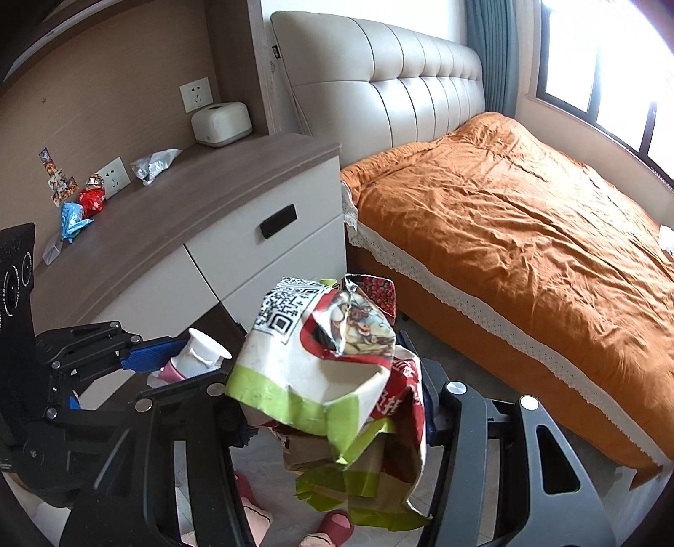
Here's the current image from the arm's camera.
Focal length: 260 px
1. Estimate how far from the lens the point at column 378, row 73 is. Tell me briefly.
Roughly 27.0 inches.
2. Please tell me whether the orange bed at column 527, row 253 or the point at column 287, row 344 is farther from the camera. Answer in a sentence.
The farther one is the orange bed at column 527, row 253.
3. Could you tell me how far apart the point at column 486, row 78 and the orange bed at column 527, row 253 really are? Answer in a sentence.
I'd say 69.0 inches.
